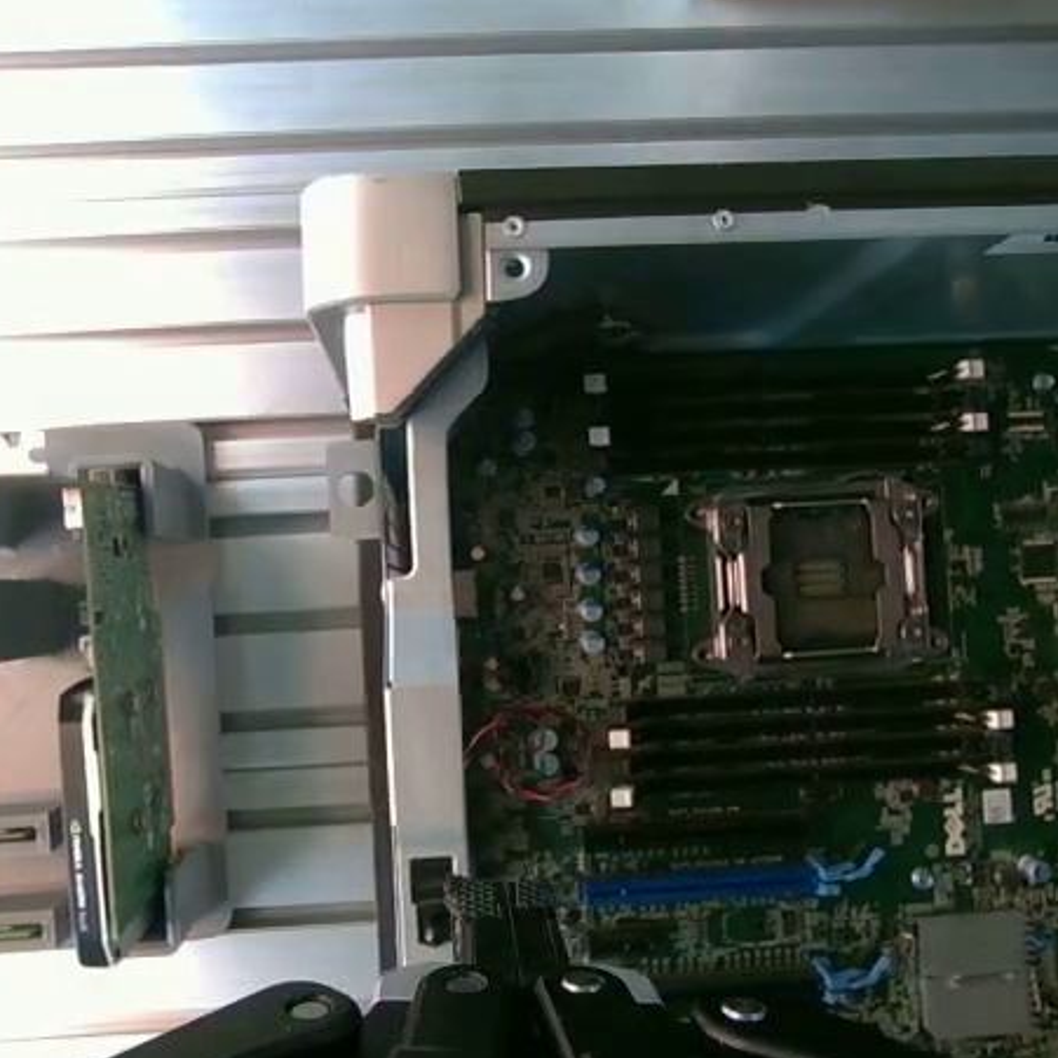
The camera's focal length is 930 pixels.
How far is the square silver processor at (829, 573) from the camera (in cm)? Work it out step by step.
Actual size ≈ 8.7 cm
Opposite edges: (710, 583), (926, 566)
Apparent size = √((926 - 710)² + (583 - 566)²) = 217 px
Distance = focal length · actual size / apparent size = 930 · 8.7 / 217 = 37.3 cm
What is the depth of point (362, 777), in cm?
37.9
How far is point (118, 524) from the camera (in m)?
0.318
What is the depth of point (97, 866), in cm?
29.4
